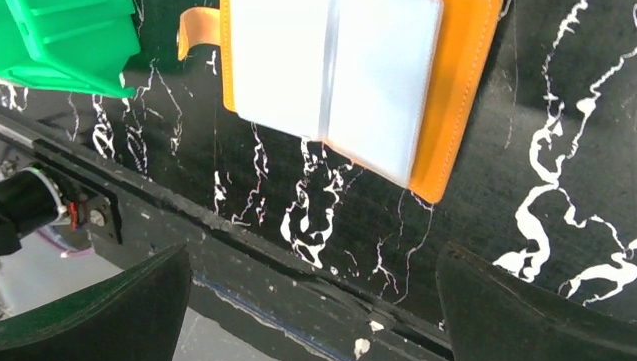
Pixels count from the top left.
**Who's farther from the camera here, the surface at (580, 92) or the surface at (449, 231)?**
The surface at (449, 231)

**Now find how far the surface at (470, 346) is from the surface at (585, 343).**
51 mm

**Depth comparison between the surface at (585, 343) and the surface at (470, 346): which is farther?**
The surface at (470, 346)

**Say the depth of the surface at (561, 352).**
71 mm

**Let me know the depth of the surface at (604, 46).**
179 mm

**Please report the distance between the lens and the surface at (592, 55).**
183 mm

